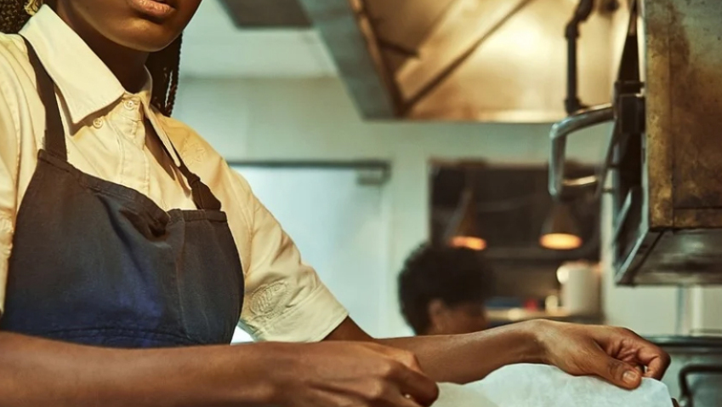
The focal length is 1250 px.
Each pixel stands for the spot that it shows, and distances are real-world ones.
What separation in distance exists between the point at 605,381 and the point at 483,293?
2.78 metres

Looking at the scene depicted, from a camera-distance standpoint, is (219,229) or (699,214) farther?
(699,214)

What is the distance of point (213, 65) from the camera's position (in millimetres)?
5839

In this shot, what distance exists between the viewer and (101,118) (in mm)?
1291

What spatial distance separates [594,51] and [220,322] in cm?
396

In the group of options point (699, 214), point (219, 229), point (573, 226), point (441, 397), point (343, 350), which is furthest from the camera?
point (573, 226)

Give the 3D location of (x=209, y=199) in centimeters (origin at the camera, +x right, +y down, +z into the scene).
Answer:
(-17, 0, 138)

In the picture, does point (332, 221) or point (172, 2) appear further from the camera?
point (332, 221)

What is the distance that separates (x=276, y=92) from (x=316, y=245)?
2.55ft

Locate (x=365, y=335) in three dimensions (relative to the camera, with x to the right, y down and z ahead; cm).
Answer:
(1, 16, 157)

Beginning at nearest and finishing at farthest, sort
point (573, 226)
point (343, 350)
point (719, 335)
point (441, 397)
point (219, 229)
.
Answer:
point (343, 350) → point (441, 397) → point (219, 229) → point (719, 335) → point (573, 226)

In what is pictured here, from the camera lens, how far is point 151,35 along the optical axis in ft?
4.33

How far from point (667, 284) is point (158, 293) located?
1.92m

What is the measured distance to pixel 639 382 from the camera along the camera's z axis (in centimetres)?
119

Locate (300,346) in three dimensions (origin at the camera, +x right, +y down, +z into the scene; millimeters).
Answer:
(-45, 107, 930)

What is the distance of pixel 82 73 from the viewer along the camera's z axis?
129 centimetres

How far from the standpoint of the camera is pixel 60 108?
4.08 ft

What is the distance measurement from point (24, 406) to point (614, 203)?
223 centimetres

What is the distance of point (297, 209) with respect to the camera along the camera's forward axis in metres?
5.99

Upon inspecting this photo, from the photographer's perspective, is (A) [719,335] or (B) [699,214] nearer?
(B) [699,214]

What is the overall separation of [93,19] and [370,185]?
469 centimetres

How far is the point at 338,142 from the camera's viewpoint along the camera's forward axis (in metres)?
6.06

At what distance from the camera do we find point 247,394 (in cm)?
93
